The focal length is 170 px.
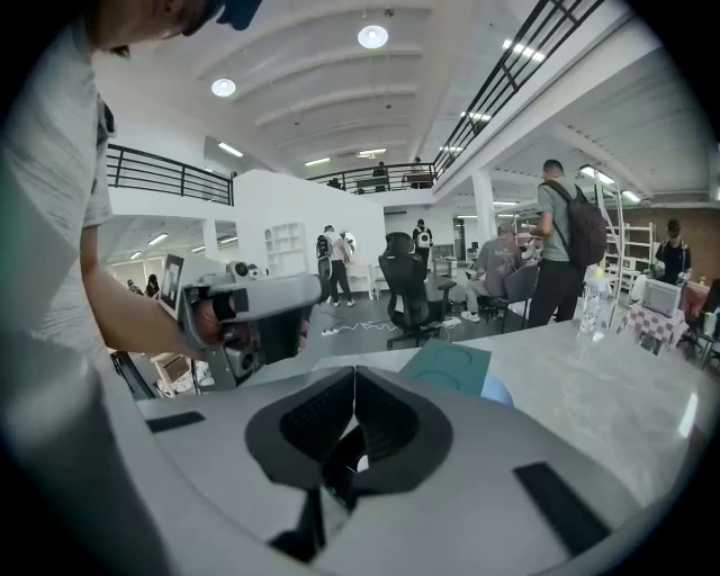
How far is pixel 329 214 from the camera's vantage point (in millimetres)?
3779

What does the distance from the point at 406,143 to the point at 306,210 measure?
243.53 inches

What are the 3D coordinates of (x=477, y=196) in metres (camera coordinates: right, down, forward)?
(2.168, -1.580, 2.494)

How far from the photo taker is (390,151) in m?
6.765

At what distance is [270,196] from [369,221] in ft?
8.392

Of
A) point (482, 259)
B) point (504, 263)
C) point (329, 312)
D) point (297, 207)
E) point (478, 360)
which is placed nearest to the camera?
point (478, 360)

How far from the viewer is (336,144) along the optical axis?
6.072 m

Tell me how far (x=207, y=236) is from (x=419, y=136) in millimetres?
7349

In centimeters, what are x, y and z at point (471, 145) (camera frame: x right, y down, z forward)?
(195.6, -236.8, 209.0)

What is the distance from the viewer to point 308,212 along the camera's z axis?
147.31 inches

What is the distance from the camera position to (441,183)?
12.690 ft

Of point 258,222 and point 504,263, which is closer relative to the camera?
point 504,263

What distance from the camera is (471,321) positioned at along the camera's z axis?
6.848 ft

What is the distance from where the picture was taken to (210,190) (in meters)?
3.692

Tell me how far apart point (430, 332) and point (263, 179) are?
4.940 meters

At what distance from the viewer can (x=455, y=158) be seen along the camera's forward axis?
329.9cm

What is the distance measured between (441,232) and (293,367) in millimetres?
6138

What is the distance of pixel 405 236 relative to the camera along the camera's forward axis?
4.541 ft

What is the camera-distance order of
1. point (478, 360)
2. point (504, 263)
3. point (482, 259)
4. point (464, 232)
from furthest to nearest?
point (464, 232), point (482, 259), point (504, 263), point (478, 360)

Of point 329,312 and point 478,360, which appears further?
point 329,312

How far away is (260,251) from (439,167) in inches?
229.25

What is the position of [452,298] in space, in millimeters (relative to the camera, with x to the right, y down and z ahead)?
(1845, 300, 3035)
